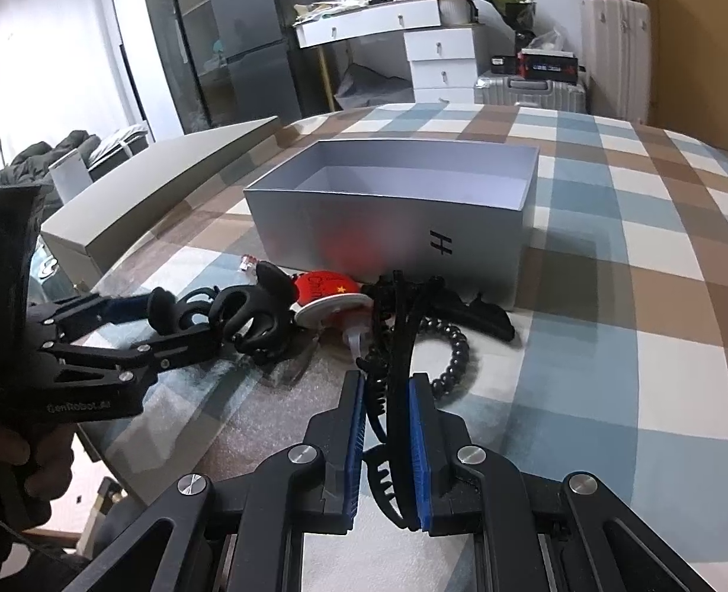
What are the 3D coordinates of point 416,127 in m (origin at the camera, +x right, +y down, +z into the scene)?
(0.073, -0.244, 0.487)

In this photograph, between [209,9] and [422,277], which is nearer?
[422,277]

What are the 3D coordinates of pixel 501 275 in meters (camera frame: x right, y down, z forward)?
(0.072, -0.010, 0.183)

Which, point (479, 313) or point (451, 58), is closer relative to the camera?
point (479, 313)

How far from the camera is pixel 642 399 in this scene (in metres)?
0.132

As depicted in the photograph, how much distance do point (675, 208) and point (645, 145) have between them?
0.627 ft

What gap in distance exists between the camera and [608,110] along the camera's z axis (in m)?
1.179

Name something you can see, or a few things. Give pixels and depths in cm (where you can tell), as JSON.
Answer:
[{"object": "box", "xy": [395, 227], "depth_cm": 19.5}, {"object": "black comb", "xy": [395, 351]}]

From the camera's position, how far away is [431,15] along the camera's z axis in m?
1.290

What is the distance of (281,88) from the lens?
1.871 m

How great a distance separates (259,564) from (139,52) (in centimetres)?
344.5

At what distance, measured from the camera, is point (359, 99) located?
1.849m

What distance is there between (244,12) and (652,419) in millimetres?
2386

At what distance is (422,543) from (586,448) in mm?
79

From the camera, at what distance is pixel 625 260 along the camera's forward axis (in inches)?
8.05

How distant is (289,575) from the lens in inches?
1.78

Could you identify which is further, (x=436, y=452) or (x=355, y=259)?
(x=355, y=259)

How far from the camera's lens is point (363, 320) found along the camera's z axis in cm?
19.0
